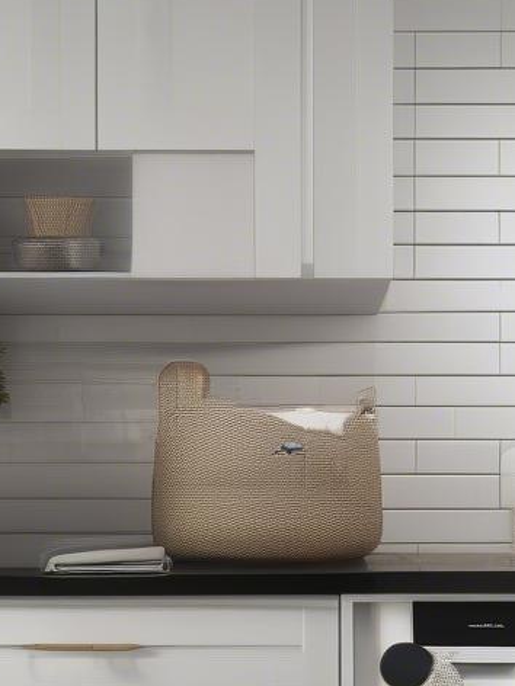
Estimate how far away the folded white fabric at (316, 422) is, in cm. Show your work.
Opposite edges: (271, 416), (347, 423)
Real span ≈ 13.5 cm
Apparent span = √((347 − 271)² + (423 − 416)²) = 76 px
Focal length ≈ 1540 px
Distance = focal length × real span / apparent span = 1540 × 13.5 / 76 = 273.6 cm
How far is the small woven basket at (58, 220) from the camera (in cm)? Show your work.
Opposite edges: (25, 216), (92, 219)
Real span ≈ 12.0 cm
Apparent span = √((92 − 25)² + (219 − 216)²) = 67 px
Distance = focal length × real span / apparent span = 1540 × 12.0 / 67 = 275.8 cm
